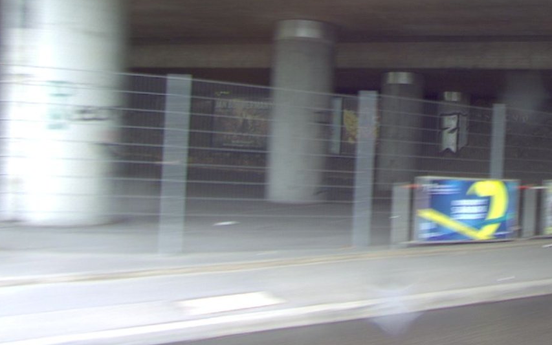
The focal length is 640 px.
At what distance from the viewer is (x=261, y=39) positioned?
80.5 ft

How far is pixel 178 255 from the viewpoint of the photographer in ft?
26.0

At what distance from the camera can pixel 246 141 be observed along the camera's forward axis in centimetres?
3358

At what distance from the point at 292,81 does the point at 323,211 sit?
4.36m

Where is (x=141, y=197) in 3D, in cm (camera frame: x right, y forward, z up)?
(-291, 1517, -52)

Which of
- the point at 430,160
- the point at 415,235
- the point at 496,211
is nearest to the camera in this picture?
the point at 415,235

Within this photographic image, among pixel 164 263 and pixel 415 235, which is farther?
pixel 415 235

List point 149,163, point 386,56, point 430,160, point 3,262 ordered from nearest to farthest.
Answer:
1. point 3,262
2. point 386,56
3. point 430,160
4. point 149,163

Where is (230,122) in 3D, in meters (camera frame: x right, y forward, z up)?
(-2.24, 34.15, 2.52)

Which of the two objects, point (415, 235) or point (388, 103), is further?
point (388, 103)

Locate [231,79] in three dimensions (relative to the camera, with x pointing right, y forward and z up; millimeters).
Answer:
(-2153, 33706, 4574)

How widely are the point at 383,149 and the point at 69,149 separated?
49.0ft

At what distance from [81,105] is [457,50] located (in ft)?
46.9

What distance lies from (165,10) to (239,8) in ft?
7.89

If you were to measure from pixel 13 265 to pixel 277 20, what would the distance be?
10500mm

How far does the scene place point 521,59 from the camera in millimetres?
19685

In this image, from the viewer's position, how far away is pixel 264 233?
363 inches

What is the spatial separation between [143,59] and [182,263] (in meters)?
21.1

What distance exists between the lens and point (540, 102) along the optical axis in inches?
1234

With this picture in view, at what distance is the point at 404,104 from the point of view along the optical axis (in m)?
22.8

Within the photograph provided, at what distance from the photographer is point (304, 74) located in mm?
16144

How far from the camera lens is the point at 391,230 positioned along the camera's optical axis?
9.95 metres

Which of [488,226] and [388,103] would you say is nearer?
[488,226]
